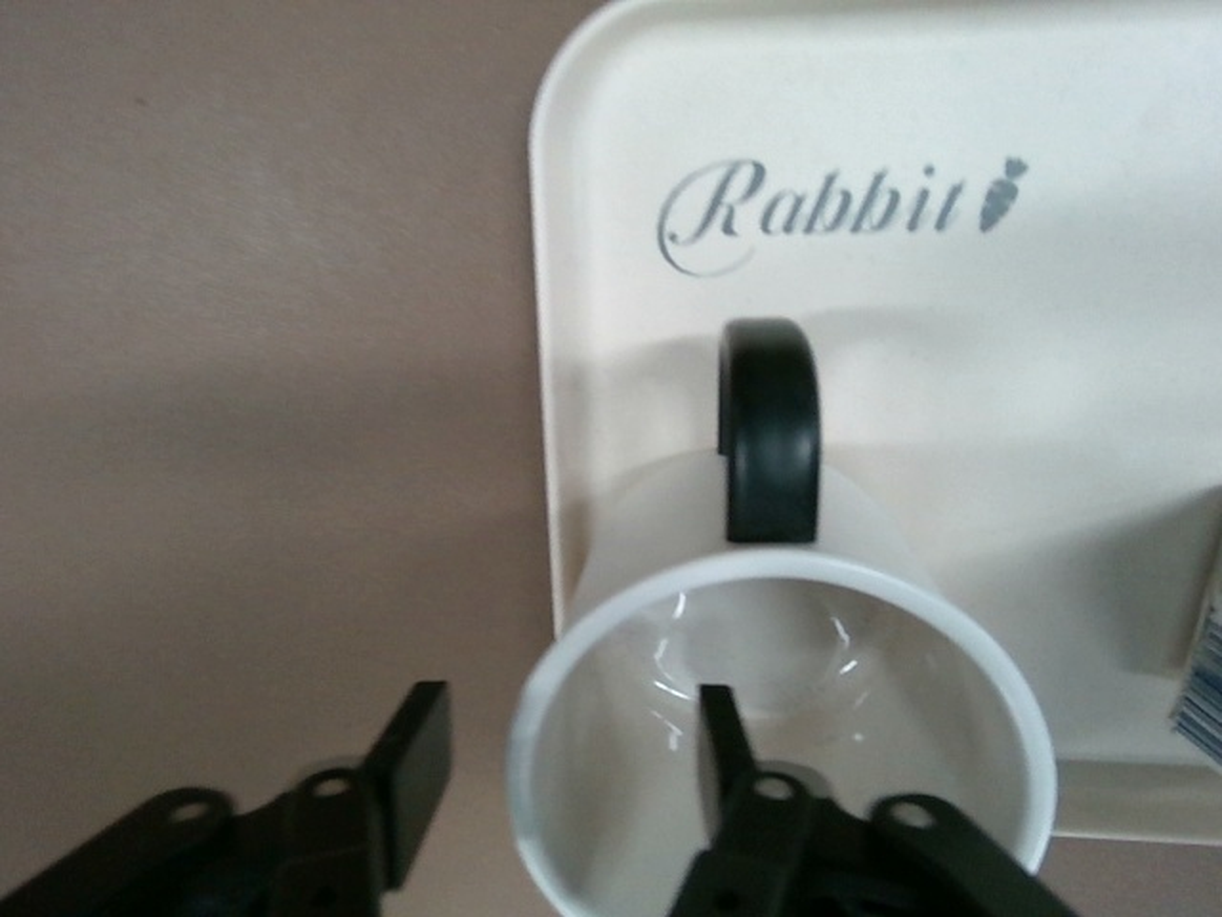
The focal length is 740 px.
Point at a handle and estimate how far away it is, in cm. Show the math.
Position in the image: (770, 390)
Opposite edges: (769, 319), (769, 541)
Apparent size = 541 - 319 = 222 px
Real size ~ 4.1 cm
Distance = focal length * real size / apparent size = 740 * 4.1 / 222 = 13.7 cm
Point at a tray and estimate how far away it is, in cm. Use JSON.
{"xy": [974, 190], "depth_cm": 17.4}
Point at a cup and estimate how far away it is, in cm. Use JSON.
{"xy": [745, 568], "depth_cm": 12.0}
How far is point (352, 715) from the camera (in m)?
0.240
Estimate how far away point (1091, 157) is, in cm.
17.0
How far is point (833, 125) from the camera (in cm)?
17.3
